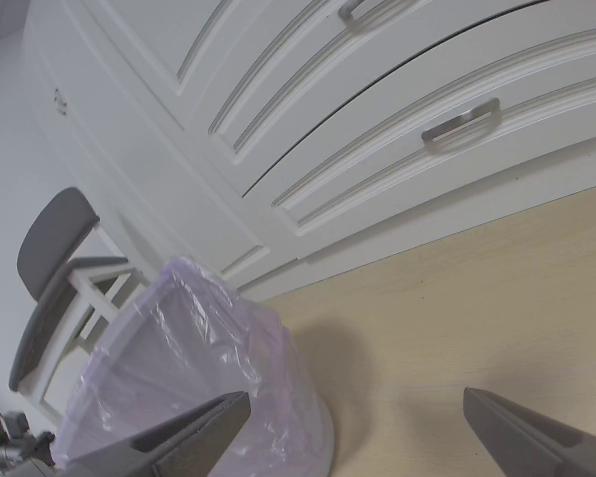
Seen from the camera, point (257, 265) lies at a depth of 625 millimeters.
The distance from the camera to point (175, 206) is 634 millimeters.
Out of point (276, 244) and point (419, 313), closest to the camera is point (419, 313).
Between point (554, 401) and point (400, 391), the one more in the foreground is point (554, 401).
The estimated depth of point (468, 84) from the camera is 206 millimeters.
